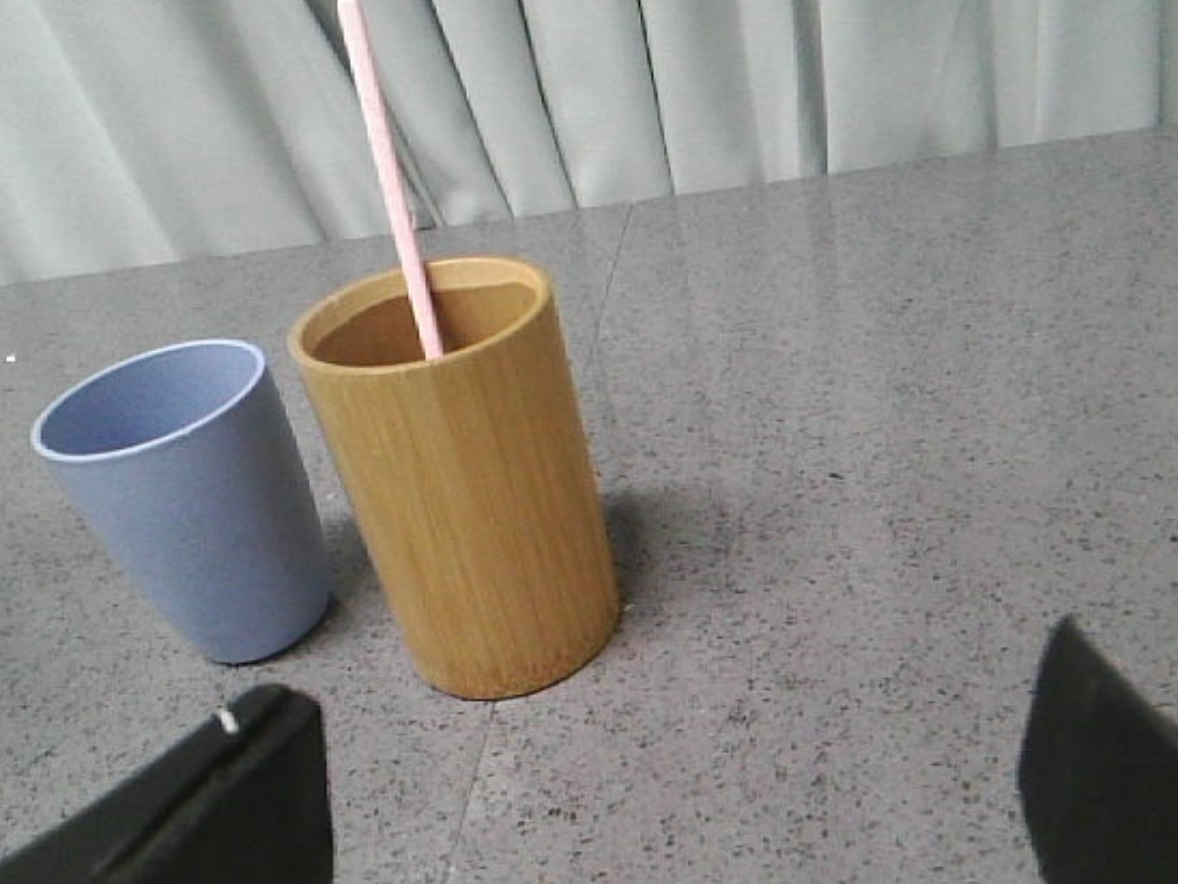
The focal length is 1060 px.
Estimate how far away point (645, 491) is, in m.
0.458
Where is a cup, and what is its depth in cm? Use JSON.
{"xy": [173, 454], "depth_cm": 33.8}
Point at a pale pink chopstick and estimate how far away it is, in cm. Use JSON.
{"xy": [349, 13], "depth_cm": 33.0}
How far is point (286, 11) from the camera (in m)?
0.692
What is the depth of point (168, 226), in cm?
80.3
